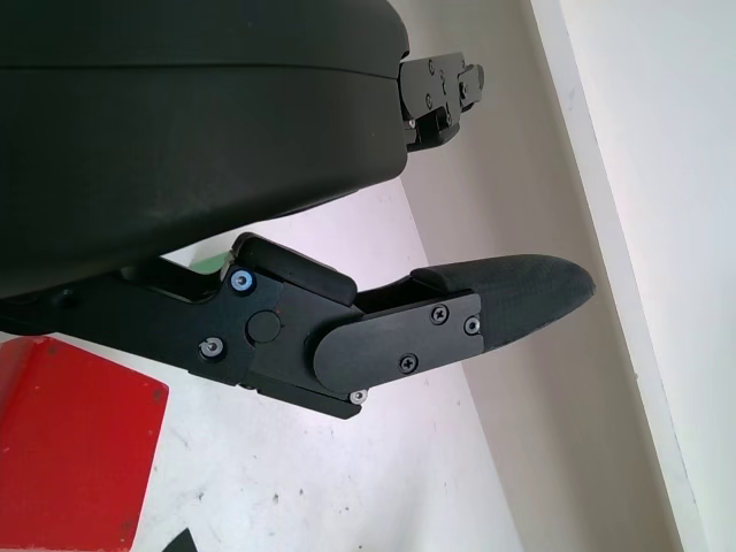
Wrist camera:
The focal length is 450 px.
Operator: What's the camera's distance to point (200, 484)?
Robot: 19.9 cm
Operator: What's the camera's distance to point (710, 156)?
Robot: 50.4 cm
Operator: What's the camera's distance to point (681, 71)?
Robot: 49.4 cm
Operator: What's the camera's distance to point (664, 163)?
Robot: 51.8 cm
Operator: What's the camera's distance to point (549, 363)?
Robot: 61.8 cm
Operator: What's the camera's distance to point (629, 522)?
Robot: 63.9 cm
